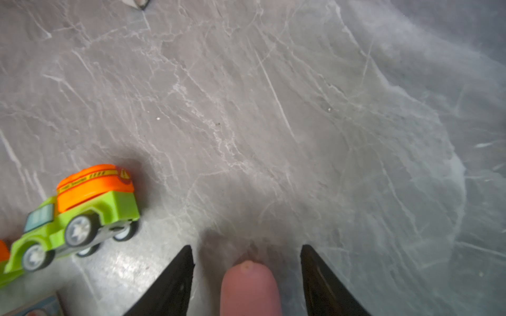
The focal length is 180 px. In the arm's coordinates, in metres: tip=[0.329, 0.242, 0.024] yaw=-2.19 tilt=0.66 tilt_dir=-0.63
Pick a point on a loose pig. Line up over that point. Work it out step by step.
Loose pig: pixel (248, 287)
Where the gripper would land: (248, 249)
Error right in the image ≈ 0.000 m
Error up in the image ≈ -0.009 m
Image right, in the arm's axes = (cos(yaw), sin(yaw)) = (cos(-2.19), sin(-2.19)) = (-0.580, -0.814)
Image up, in the arm's axes = (-sin(yaw), cos(yaw)) = (0.814, -0.580)
Move = error right × image right + error up × image up = 0.000 × (-0.580, -0.814) + (-0.009) × (0.814, -0.580) = (-0.007, 0.005) m
Target = tip + move = (0.329, 0.242) + (-0.007, 0.005) = (0.322, 0.247) m
Length of the move = √((-0.007)² + 0.005²) = 0.009 m
Lined up already (within 0.02 m)? 0.009 < 0.02, so yes
